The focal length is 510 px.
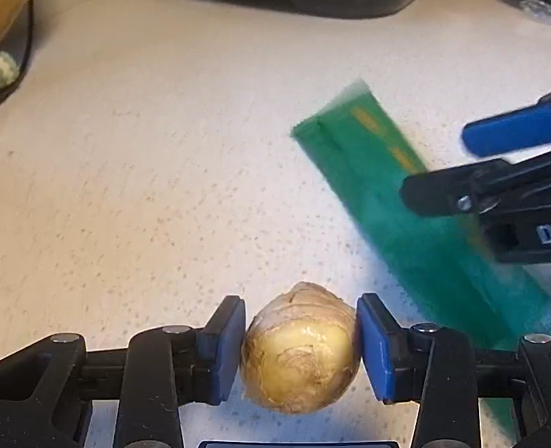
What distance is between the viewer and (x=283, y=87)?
374 millimetres

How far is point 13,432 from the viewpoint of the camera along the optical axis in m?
0.06

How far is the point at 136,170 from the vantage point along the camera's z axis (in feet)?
1.00

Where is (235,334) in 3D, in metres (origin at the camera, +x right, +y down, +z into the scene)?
(-0.010, 0.027, 0.121)

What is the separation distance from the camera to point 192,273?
0.795 feet

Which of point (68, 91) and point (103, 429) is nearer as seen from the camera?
point (103, 429)

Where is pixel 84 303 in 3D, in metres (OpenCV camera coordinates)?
(-0.091, 0.039, 0.229)

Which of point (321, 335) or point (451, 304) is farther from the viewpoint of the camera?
point (451, 304)

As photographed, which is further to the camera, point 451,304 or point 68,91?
point 68,91

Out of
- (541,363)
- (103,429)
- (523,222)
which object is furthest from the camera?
(103,429)

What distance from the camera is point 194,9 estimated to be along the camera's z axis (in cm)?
51.0

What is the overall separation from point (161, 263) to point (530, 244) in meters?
0.18

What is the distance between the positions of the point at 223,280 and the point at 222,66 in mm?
228

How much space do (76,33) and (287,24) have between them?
0.23 meters

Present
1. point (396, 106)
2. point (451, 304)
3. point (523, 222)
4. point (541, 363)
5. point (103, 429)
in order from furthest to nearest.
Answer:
point (396, 106), point (451, 304), point (103, 429), point (523, 222), point (541, 363)

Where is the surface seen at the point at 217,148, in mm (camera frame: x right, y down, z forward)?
(-37, -48, 318)

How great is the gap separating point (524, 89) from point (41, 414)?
41.4 cm

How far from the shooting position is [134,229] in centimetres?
26.5

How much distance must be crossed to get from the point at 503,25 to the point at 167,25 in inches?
14.17

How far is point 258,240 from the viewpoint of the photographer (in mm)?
258

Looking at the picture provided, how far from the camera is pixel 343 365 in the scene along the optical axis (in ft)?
0.41

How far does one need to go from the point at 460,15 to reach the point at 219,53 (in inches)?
10.79

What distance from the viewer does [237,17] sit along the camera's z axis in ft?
1.58
